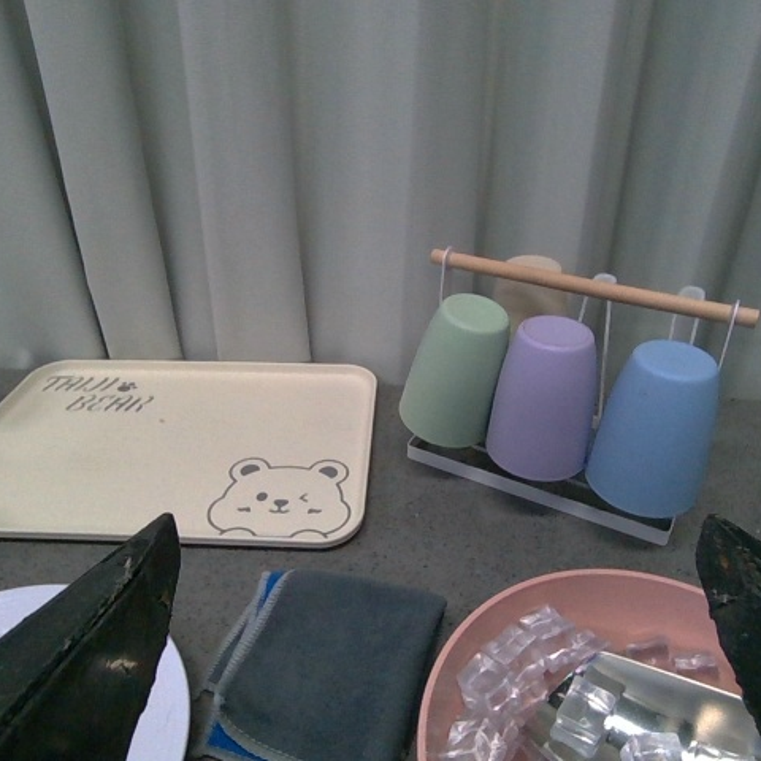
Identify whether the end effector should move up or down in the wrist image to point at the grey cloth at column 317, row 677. down
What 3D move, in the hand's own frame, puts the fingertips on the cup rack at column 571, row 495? right: 151 mm, down: 261 mm and forward: 323 mm
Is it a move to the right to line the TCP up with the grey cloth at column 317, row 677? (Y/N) N
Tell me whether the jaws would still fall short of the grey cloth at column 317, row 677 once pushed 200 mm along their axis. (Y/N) N
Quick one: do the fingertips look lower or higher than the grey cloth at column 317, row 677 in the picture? higher
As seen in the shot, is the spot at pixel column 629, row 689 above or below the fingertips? below
